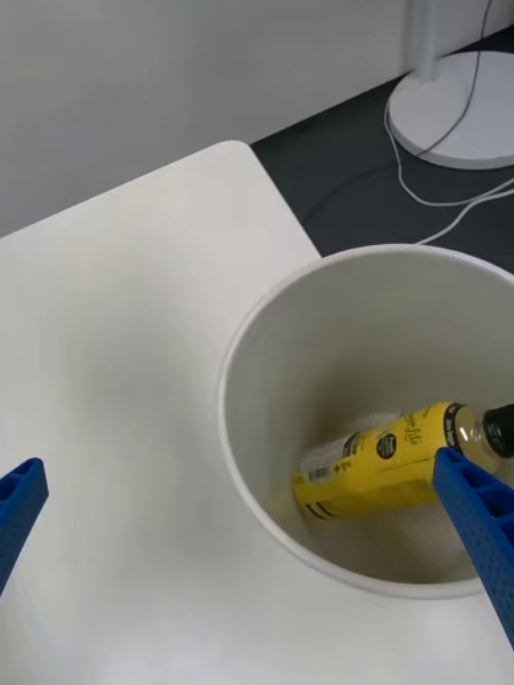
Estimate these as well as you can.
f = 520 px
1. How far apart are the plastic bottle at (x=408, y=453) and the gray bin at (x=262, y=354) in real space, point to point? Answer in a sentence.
The straight-line distance between the plastic bottle at (x=408, y=453) and the gray bin at (x=262, y=354) is 12.1cm.
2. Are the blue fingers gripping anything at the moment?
No, they're wide open with nothing gripped
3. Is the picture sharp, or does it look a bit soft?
It looks a bit soft, with the fine print hard to read.
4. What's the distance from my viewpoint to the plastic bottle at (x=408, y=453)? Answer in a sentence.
The distance from the camera to the plastic bottle at (x=408, y=453) is 36.3cm.
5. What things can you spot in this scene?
White bin, yellow-labeled bottle, white table, round white base, cables, blue gripper fingers
